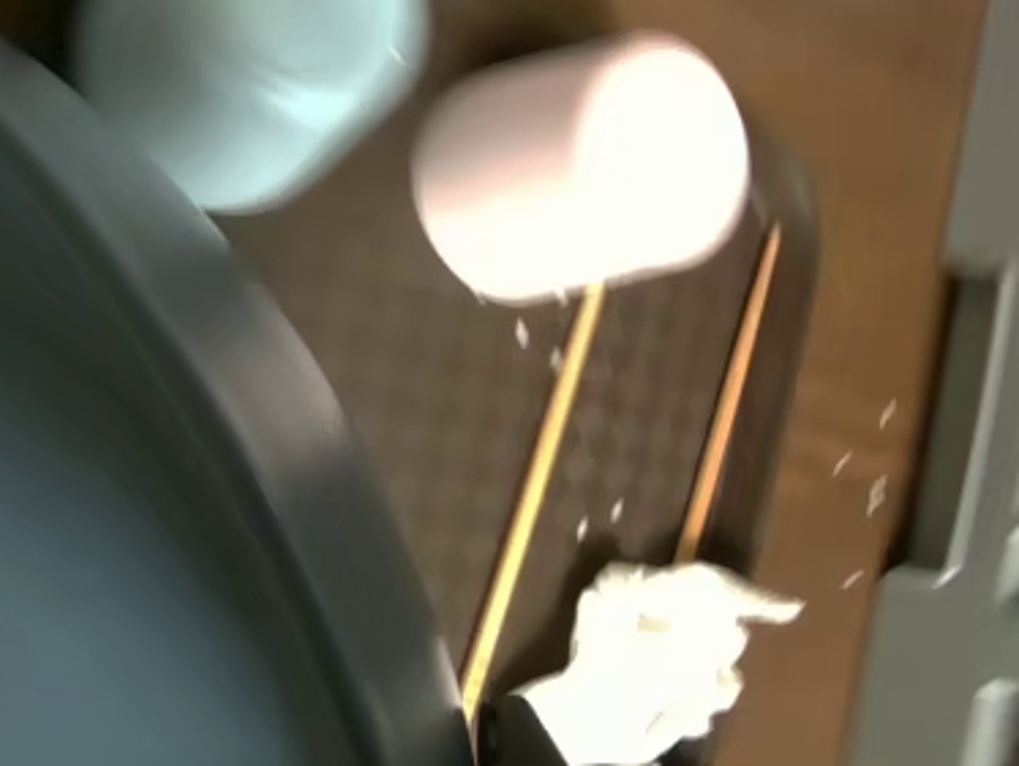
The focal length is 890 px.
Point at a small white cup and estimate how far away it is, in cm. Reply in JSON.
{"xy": [581, 151], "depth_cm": 22.8}
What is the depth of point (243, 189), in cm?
21.9
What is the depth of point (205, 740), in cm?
11.8
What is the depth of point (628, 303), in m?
0.33
